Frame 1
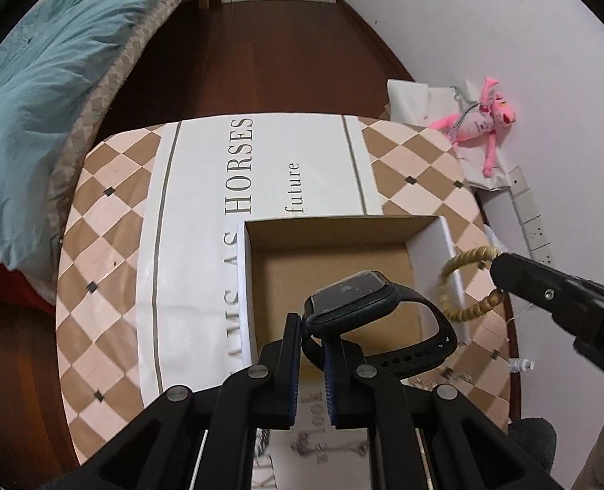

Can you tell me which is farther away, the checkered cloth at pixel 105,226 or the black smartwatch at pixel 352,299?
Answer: checkered cloth
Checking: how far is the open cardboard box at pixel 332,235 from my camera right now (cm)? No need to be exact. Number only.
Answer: 24
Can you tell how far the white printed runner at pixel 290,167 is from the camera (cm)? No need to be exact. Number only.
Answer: 29
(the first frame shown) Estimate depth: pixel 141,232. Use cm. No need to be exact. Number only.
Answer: 24
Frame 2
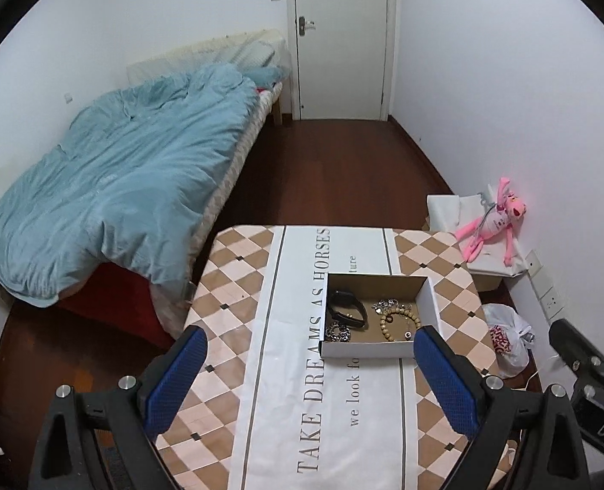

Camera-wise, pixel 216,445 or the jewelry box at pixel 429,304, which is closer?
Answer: pixel 216,445
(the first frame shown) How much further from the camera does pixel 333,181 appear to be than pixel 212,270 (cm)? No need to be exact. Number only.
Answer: 5
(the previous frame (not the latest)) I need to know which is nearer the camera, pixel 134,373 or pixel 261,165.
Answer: pixel 134,373
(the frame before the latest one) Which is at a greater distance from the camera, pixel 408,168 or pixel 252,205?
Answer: pixel 408,168
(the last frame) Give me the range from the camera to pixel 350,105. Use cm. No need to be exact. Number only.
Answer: 220
